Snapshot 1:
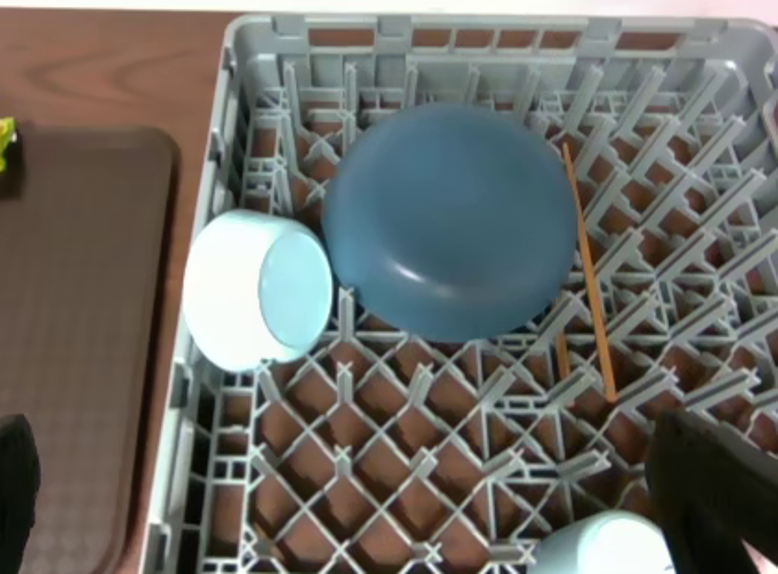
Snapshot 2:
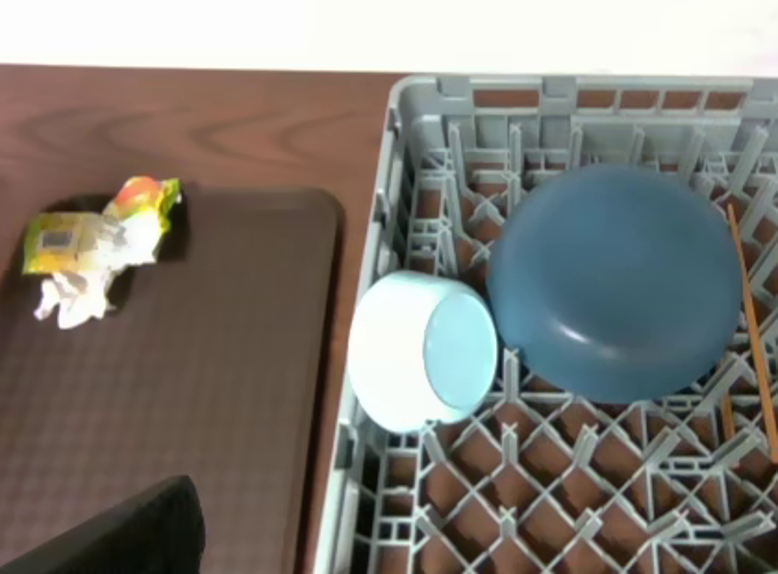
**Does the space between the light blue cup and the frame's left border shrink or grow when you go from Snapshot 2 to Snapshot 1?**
shrink

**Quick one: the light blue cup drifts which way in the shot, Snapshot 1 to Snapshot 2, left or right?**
right

